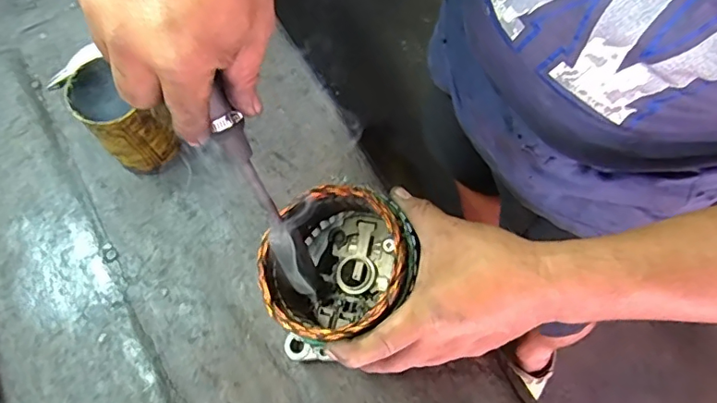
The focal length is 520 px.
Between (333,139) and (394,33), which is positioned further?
(394,33)

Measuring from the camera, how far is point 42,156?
0.58 m

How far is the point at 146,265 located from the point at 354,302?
22.7 cm

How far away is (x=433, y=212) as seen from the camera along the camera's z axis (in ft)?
1.34

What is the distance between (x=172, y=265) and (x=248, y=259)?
77mm

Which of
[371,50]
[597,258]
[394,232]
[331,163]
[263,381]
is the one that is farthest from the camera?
[371,50]

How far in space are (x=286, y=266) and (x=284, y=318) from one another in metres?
0.04

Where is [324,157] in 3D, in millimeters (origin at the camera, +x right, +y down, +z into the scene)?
(-38, -49, 584)

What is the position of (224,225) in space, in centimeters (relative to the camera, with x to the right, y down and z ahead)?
(-14.2, 2.6, 55.4)

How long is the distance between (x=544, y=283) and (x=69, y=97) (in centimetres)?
44.1

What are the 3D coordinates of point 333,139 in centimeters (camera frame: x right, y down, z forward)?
(-2.9, -7.1, 59.0)

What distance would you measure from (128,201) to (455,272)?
1.213ft

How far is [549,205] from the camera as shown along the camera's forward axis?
591 mm

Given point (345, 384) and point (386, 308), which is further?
point (345, 384)

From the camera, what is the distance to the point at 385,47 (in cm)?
163.9

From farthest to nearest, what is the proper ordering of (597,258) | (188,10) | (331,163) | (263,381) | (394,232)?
1. (331,163)
2. (263,381)
3. (394,232)
4. (597,258)
5. (188,10)

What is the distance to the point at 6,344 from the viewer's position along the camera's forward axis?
50.9 centimetres

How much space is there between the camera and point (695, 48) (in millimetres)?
280

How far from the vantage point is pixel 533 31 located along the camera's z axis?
349 millimetres

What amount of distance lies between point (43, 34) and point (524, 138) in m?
0.58

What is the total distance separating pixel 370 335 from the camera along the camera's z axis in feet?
1.25

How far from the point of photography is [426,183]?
1.32 m

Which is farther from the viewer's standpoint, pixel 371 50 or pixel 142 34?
pixel 371 50
